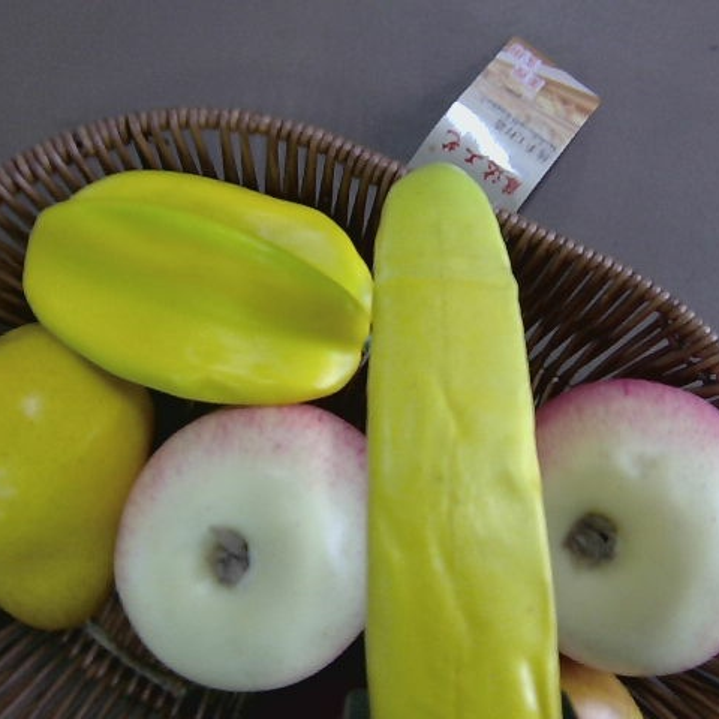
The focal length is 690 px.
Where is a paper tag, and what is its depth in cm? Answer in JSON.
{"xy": [504, 120], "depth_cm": 25.7}
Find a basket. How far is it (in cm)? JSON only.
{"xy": [661, 345], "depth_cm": 22.6}
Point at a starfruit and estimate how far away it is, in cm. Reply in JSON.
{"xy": [196, 306], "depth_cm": 19.0}
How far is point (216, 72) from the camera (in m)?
0.27
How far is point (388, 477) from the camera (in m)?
0.09
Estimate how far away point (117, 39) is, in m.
0.27
